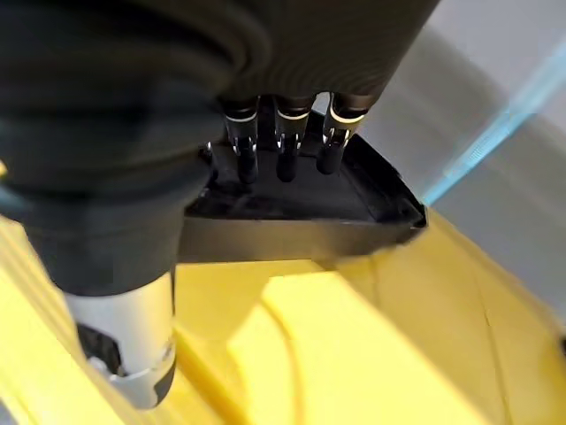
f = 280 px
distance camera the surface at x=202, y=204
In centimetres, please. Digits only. 17.7
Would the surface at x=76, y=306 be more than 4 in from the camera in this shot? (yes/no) No.
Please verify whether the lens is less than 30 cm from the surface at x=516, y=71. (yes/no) No.
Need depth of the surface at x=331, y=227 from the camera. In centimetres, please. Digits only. 23.3
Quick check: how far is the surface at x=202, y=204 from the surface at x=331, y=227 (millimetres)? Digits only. 110
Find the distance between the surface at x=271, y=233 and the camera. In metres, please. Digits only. 0.207
